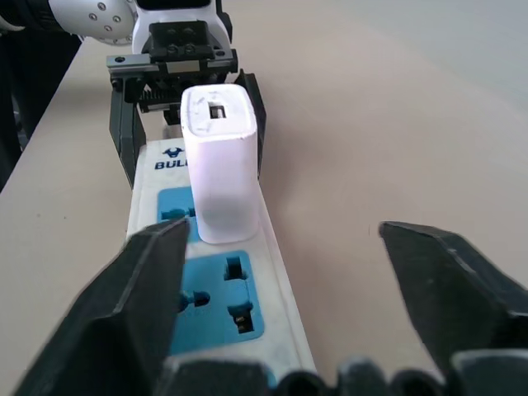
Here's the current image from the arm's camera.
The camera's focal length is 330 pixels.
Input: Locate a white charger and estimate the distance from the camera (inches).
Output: x=219, y=166, 4.3 inches
